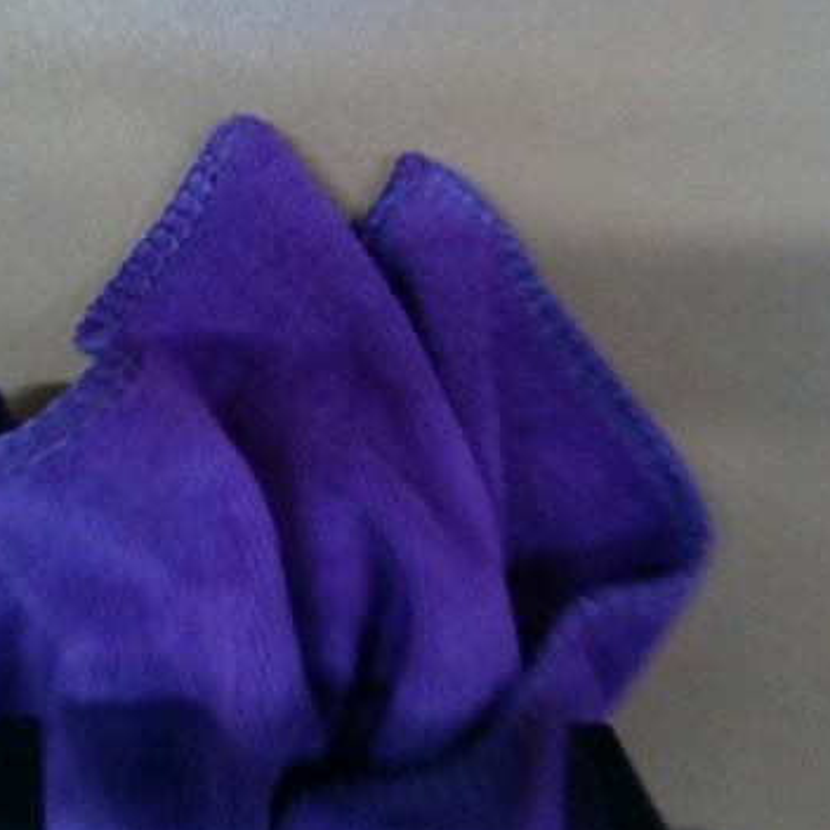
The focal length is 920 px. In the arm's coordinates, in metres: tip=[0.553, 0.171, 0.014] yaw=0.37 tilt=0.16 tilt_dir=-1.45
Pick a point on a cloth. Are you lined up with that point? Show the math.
Cloth: at (345, 531)
Where the gripper would land: (313, 743)
Error right in the image: about 0.007 m
Error up in the image: about 0.045 m
Image right, in the arm's axes = (cos(yaw), sin(yaw)) = (cos(0.37), sin(0.37)) = (0.932, 0.362)
Image up, in the arm's axes = (-sin(yaw), cos(yaw)) = (-0.362, 0.932)
Move = error right * image right + error up * image up = 0.007 * (0.932, 0.362) + 0.045 * (-0.362, 0.932) = (-0.010, 0.044) m
Target = tip + move = (0.553, 0.171) + (-0.010, 0.044) = (0.543, 0.215) m
Distance to move = sqrt((-0.010)^2 + 0.044^2) = 0.045 m
Lined up (within 0.02 m)? 0.045 >= 0.02, so no
